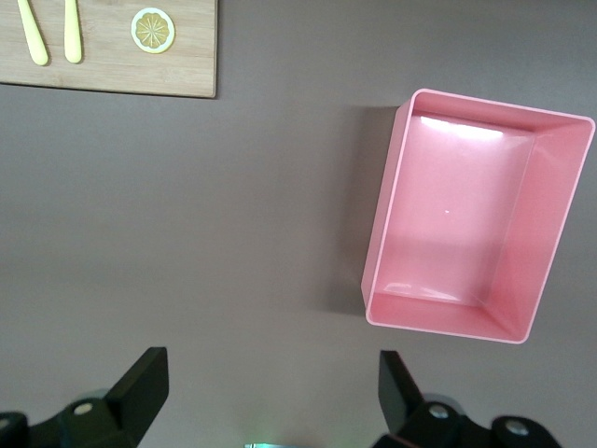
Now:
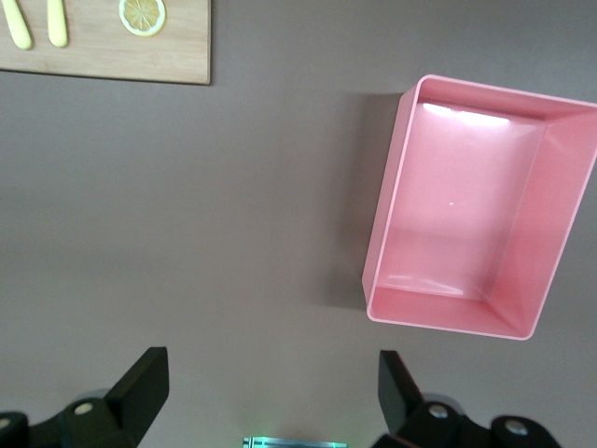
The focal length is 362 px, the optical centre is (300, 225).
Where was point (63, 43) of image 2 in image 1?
[78, 59]
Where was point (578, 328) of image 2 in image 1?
[573, 334]
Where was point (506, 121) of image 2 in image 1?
[498, 133]
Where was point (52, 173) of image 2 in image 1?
[63, 181]
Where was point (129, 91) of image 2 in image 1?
[138, 104]
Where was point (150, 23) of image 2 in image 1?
[160, 41]
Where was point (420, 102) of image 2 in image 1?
[415, 114]
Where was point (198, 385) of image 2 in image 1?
[200, 390]
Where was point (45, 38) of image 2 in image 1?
[61, 55]
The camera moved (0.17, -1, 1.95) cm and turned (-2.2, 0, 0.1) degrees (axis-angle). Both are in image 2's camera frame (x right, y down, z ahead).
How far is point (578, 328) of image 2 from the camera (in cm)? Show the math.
Match in image 1: (573, 334)
Lens distortion: small
With the camera's turn undone = (573, 334) rotated by (2.2, 0, -0.1) degrees = (570, 319)
Disparity in y = 319 - 328 = -9 px, too small to triangulate
Depth: about 61.8 cm
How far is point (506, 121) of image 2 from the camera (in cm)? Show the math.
Match in image 1: (498, 133)
Lens distortion: small
With the camera's turn undone = (498, 133) rotated by (2.2, 0, -0.1) degrees = (500, 118)
Disparity in x = 500 - 506 = -6 px, too small to triangulate
Depth: about 53.2 cm
